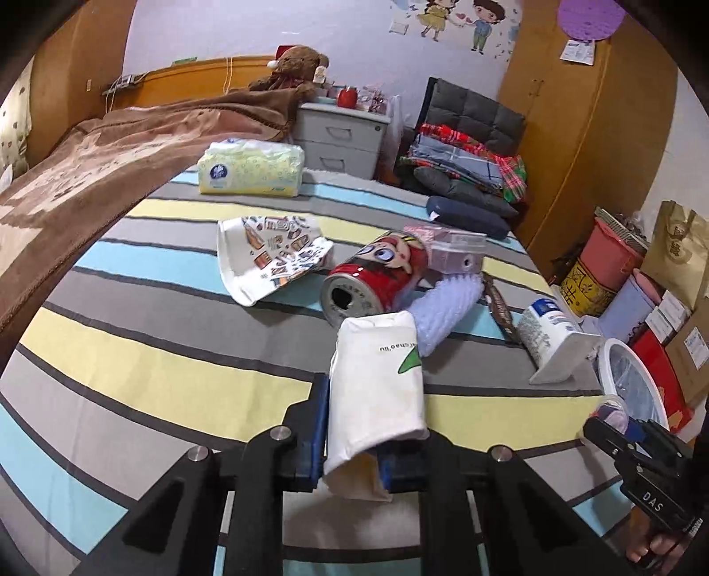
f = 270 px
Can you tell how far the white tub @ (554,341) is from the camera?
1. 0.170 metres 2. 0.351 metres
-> 1
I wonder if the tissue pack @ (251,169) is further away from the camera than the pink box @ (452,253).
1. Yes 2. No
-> 1
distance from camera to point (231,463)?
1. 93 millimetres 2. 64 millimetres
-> 2
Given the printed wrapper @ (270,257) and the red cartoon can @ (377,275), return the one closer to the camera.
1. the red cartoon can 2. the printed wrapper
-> 1
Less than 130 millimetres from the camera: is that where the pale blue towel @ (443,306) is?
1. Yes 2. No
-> 2
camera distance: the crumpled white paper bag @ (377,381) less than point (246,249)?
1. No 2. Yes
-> 2
